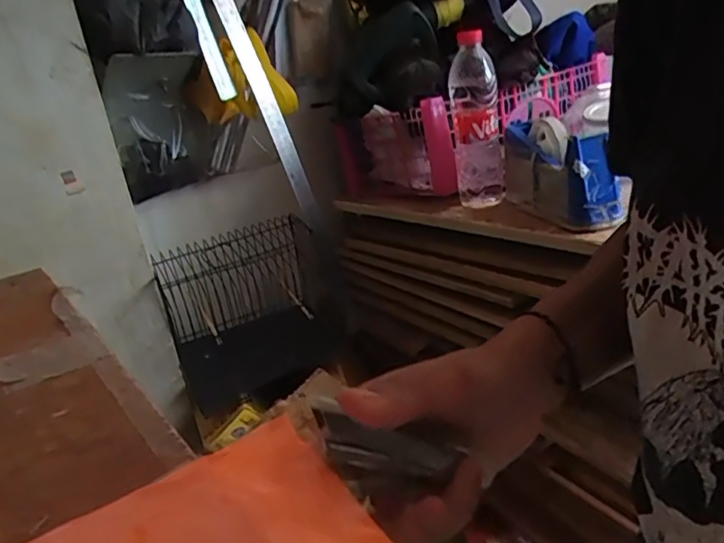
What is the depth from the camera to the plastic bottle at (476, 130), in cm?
77.3
